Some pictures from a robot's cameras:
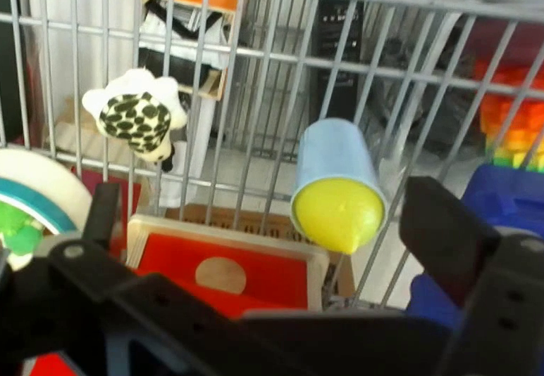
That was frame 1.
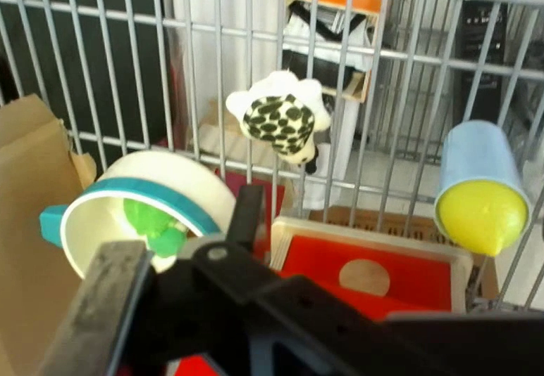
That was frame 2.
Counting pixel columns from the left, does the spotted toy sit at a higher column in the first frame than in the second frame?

No.

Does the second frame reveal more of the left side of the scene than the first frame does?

Yes.

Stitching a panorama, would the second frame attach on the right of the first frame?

No.

